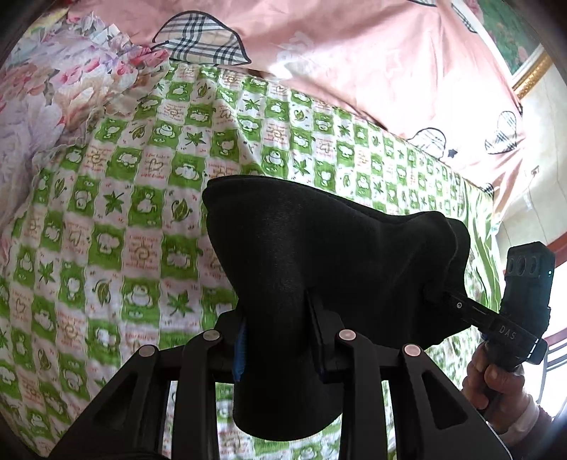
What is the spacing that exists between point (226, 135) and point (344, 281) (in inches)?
8.90

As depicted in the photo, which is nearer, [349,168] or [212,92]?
[212,92]

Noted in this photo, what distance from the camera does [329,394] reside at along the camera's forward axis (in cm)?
10.0

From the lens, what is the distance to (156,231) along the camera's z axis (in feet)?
0.639

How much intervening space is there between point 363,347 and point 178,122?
0.972ft

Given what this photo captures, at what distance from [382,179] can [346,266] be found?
307 mm

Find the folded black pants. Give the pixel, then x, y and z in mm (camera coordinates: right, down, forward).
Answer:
(319, 255), at (23, 10, 123)

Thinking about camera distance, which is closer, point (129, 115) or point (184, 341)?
point (184, 341)

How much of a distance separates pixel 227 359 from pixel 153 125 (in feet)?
0.897

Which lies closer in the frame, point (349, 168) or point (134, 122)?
point (134, 122)

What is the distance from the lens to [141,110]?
0.699ft

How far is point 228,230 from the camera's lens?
0.110 m

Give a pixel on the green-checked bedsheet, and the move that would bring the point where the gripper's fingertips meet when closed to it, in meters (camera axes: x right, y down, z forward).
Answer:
[117, 226], offset (-0.163, -0.046, 0.046)

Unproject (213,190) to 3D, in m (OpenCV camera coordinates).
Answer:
(-0.038, -0.027, 0.120)

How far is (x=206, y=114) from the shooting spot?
0.252 metres

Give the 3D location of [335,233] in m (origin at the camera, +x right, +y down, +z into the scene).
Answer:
(0.034, -0.003, 0.128)

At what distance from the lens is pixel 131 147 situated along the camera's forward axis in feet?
0.651

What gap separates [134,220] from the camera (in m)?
0.187

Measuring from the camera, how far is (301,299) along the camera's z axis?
10.8 cm
